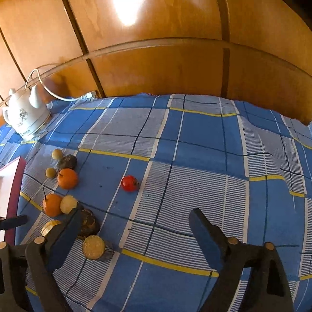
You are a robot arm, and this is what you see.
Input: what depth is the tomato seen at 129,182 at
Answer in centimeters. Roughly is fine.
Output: 22 centimeters
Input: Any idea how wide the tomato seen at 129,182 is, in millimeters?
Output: 28 millimeters
